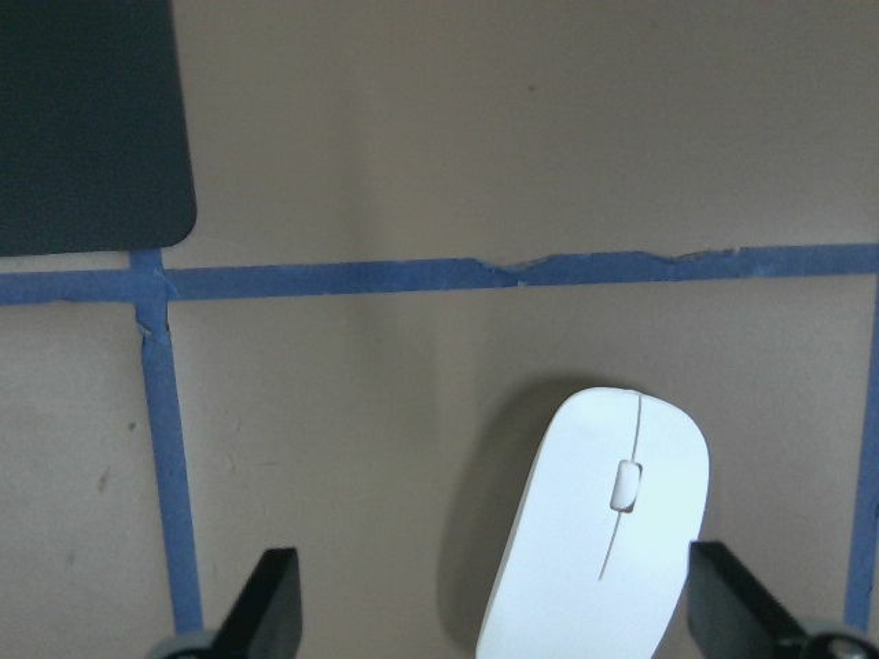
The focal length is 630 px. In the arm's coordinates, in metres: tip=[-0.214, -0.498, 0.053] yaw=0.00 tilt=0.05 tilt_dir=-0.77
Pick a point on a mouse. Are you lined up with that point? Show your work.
Mouse: pixel (591, 577)
Where the gripper would land: (473, 484)
Offset right in the picture: about 0.034 m
Offset up in the picture: about -0.023 m
Picture right, in the arm's axes = (cos(yaw), sin(yaw)) = (cos(0.00), sin(0.00)) = (1.000, 0.000)
Picture up, in the arm's axes = (-sin(yaw), cos(yaw)) = (0.000, 1.000)
Move = offset right * picture right + offset up * picture up = 0.034 * (1.000, 0.000) + (-0.023) * (0.000, 1.000) = (0.034, -0.023) m
New position = tip + move = (-0.214, -0.498) + (0.034, -0.023) = (-0.180, -0.521) m
Distance to move = sqrt(0.034^2 + (-0.023)^2) = 0.041 m
Lined up (within 0.02 m)? 0.041 >= 0.02, so no
